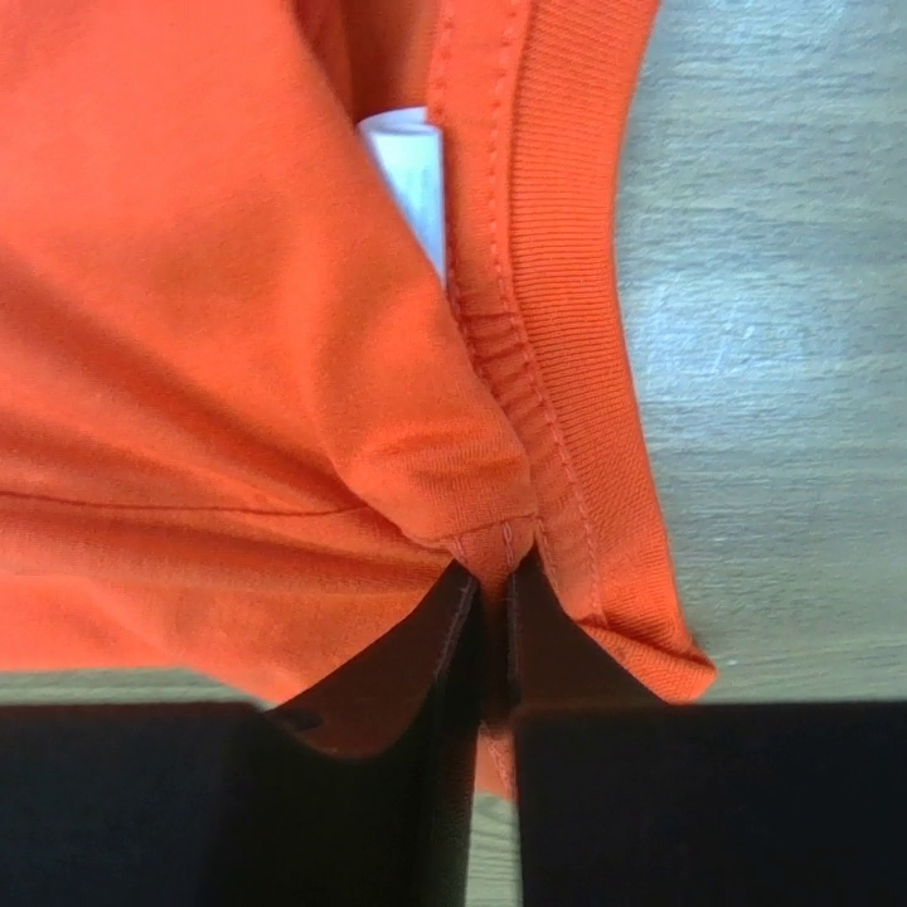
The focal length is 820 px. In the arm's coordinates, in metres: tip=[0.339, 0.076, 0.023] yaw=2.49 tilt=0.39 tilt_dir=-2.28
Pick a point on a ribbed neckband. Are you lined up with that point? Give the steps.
Ribbed neckband: pixel (570, 321)
Going straight down, the gripper lands at: (498, 539)
Error right in the picture ≈ 0.013 m
Error up in the picture ≈ 0.044 m
Picture right, in the arm's axes = (cos(yaw), sin(yaw)) = (cos(2.49), sin(2.49)) = (-0.795, 0.606)
Picture up, in the arm's axes = (-sin(yaw), cos(yaw)) = (-0.606, -0.795)
Move = error right · picture right + error up · picture up = 0.013 · (-0.795, 0.606) + 0.044 · (-0.606, -0.795) = (-0.037, -0.027) m
Target = tip + move = (0.339, 0.076) + (-0.037, -0.027) = (0.302, 0.049) m
Distance to move = √((-0.037)² + (-0.027)²) = 0.046 m
Lined up (within 0.02 m)? 0.046 ≥ 0.02, so no
